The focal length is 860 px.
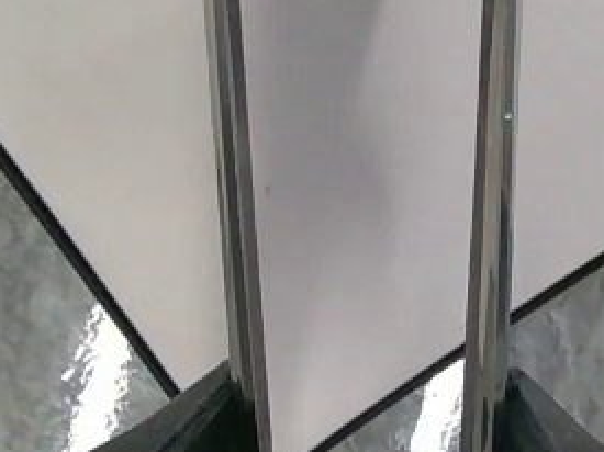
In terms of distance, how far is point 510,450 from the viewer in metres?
0.11

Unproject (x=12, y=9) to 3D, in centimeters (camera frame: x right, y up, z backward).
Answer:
(-6.0, 4.5, -19.1)

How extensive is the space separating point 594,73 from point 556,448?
0.12 meters

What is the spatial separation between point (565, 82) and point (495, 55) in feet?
0.06

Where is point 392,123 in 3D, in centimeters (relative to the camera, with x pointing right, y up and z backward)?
(2.1, 2.3, -19.8)

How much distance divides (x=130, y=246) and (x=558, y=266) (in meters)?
0.10

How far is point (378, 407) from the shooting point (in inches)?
8.00

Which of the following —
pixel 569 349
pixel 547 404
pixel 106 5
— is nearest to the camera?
pixel 547 404

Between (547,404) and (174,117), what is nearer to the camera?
(547,404)

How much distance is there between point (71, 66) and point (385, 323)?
9.0cm

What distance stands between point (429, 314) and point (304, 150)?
0.05m

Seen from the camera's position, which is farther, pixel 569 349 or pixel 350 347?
pixel 569 349

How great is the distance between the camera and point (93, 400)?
0.22m

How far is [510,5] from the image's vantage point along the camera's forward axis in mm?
194

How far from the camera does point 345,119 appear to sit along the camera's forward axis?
0.650ft

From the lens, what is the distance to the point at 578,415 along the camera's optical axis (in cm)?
22.8

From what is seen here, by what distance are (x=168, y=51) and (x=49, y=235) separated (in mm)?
49

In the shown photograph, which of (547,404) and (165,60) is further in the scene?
(165,60)

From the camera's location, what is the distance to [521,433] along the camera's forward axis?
0.352ft

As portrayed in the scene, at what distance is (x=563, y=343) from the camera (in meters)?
0.22

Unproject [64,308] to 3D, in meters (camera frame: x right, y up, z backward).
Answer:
(-0.058, -0.021, -0.219)

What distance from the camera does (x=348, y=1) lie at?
0.636ft

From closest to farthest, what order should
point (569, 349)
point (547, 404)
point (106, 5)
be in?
point (547, 404) → point (106, 5) → point (569, 349)
